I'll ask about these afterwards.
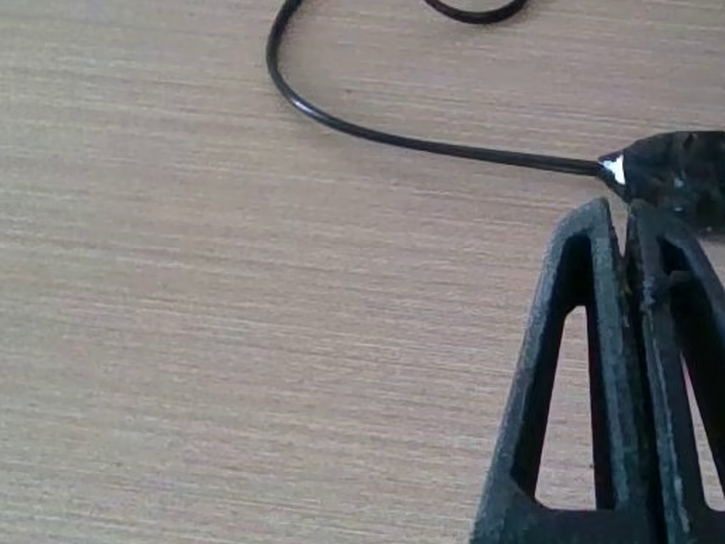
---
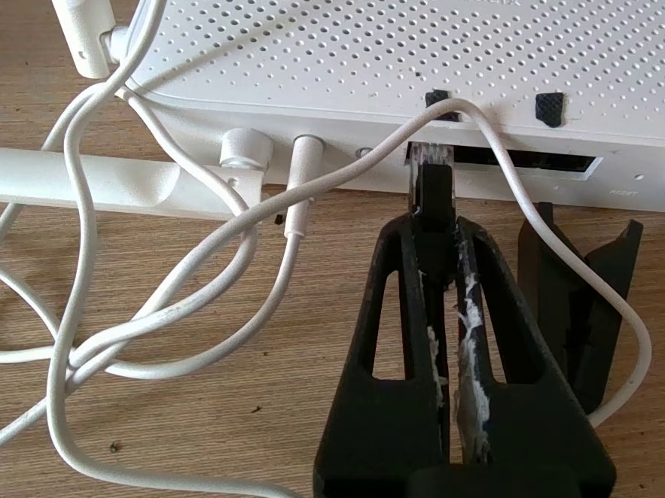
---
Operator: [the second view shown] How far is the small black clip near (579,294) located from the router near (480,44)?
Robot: approx. 8.6 cm
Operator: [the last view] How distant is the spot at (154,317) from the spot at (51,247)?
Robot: approx. 7.7 cm
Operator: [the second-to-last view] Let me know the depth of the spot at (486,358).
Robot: approx. 25.2 cm
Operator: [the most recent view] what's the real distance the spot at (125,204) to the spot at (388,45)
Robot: approx. 9.5 cm
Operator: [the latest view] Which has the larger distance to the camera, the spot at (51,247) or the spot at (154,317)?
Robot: the spot at (51,247)
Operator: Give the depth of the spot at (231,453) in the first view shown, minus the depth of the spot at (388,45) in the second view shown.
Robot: 9.2 cm
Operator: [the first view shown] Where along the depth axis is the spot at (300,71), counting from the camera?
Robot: approx. 33.0 cm
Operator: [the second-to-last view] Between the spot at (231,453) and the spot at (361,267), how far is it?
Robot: approx. 6.5 cm
